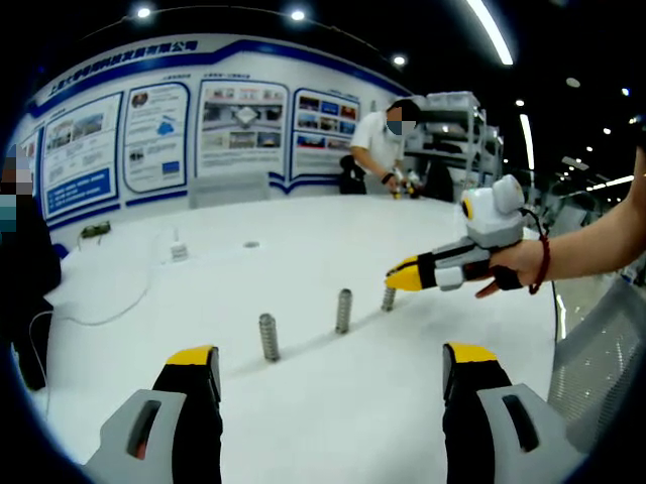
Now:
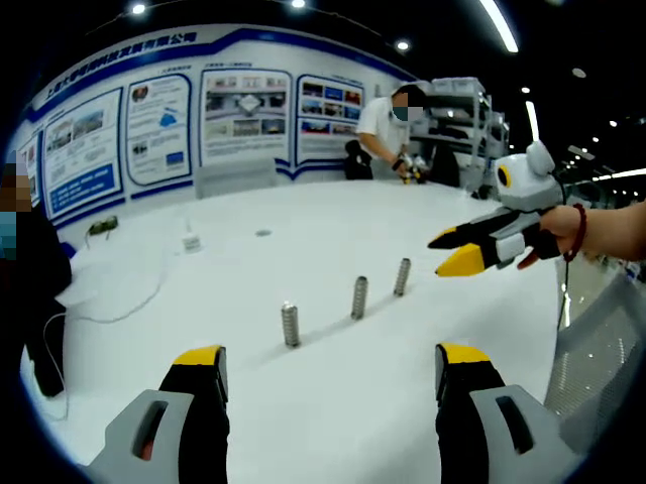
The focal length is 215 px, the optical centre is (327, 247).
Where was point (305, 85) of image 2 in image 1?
[301, 98]
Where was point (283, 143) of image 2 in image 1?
[278, 157]
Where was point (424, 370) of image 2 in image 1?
[411, 387]
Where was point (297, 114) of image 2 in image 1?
[293, 128]
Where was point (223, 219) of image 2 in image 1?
[213, 230]
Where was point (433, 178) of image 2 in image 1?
[427, 194]
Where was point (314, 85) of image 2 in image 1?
[310, 99]
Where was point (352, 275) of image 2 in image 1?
[337, 288]
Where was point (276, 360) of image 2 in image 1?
[255, 373]
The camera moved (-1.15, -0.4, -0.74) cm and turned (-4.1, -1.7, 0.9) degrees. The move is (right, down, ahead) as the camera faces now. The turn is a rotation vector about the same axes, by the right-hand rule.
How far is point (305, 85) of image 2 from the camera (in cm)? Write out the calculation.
Match in image 1: (301, 98)
Lens distortion: too large to triangulate
Depth ≈ 188.0 cm
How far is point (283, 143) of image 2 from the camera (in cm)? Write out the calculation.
Match in image 1: (278, 157)
Lens distortion: too large to triangulate
Depth ≈ 207.6 cm
